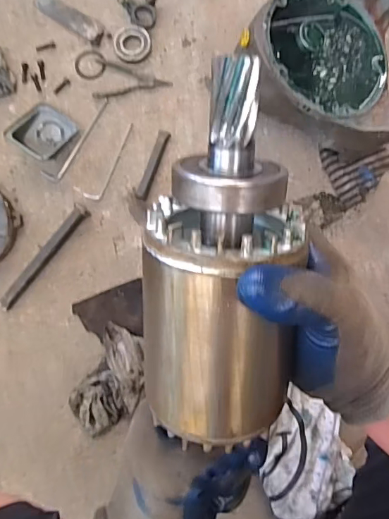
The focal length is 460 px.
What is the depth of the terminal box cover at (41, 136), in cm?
82.8
